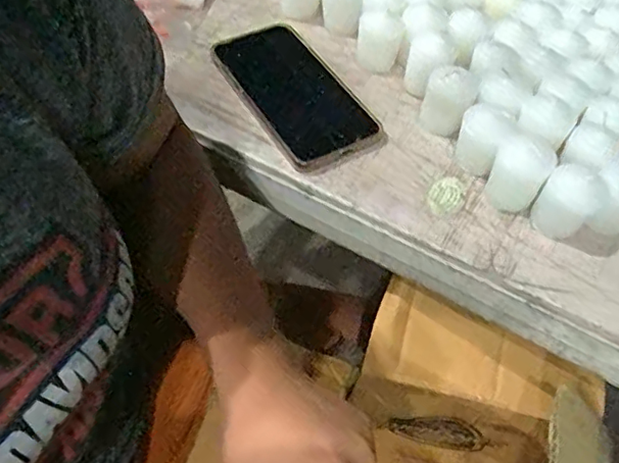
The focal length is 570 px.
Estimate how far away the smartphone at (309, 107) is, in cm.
46.9
